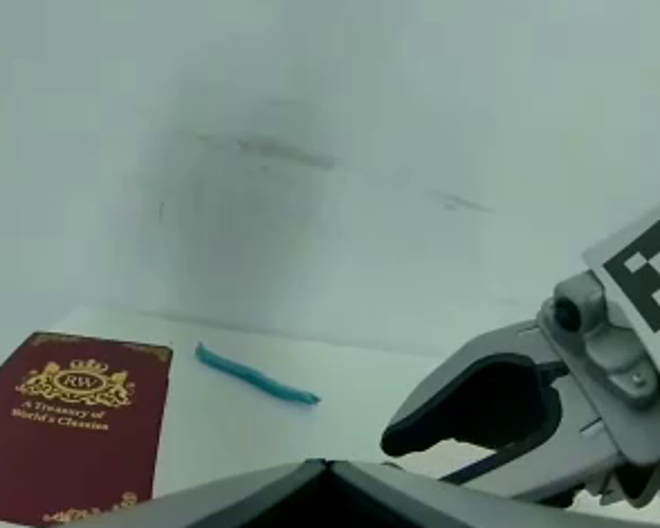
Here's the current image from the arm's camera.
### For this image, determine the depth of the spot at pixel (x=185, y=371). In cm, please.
37.2 cm

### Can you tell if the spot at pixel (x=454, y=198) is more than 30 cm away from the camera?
yes

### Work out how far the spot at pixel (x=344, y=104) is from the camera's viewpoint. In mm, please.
480 mm

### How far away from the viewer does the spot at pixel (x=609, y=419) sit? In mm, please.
109 mm

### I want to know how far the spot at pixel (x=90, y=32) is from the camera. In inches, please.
14.8 in

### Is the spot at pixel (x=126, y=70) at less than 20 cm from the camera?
no

